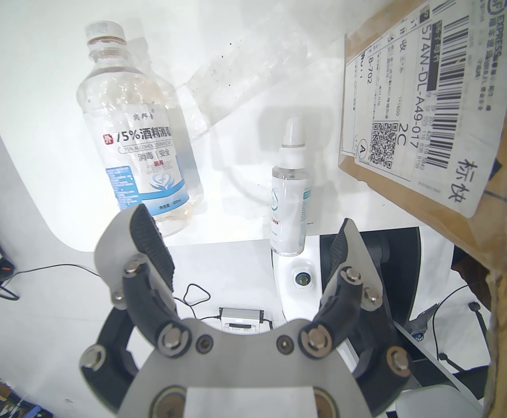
What's the actual width across the small white spray bottle (cm)? No need to be exact. Tell me briefly. Answer: About 4 centimetres, judging by the image.
Compute the real length of the small white spray bottle. In cm, please. No need to be exact. Tell me briefly. Answer: Approximately 14 centimetres.
How far into the scene is the small white spray bottle, counting from the camera (cm)? No need to be exact. Answer in a sentence. Answer: The small white spray bottle sits about 17 centimetres away.
